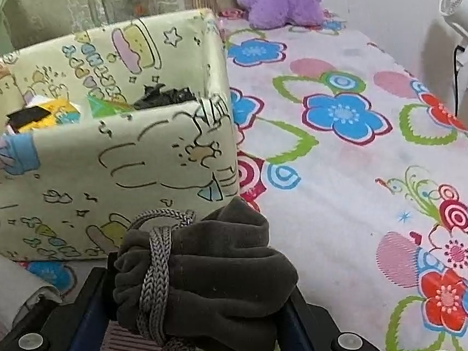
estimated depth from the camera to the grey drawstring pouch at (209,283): 3.8 in
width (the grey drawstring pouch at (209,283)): 2.2 in
